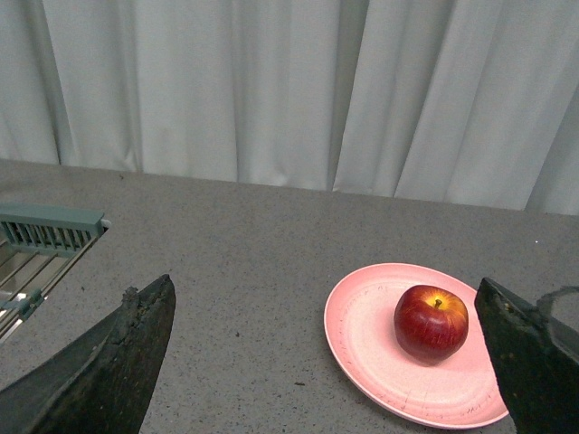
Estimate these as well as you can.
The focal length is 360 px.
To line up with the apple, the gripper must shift right.
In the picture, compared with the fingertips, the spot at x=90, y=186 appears higher.
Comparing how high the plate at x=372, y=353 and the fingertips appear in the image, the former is lower.
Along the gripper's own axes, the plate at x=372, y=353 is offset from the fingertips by 8.6 cm right, 27.1 cm down and 20.5 cm forward.
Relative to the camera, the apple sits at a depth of 37.4 cm.
